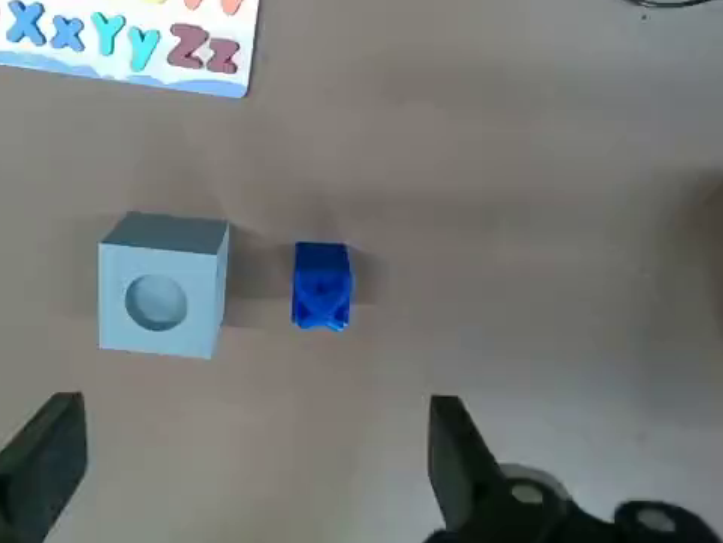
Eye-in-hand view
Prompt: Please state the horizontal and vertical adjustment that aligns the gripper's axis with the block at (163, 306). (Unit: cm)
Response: left by 10.0 cm, then down by 6.3 cm

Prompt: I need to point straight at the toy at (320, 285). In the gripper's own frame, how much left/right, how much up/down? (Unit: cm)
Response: right by 2.5 cm, then down by 4.3 cm

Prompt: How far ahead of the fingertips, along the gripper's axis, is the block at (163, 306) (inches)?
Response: 12.0 in

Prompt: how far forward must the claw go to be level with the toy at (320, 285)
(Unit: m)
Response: 0.296 m

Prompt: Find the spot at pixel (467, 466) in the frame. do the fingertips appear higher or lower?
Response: higher

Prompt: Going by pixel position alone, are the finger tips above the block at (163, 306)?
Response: no

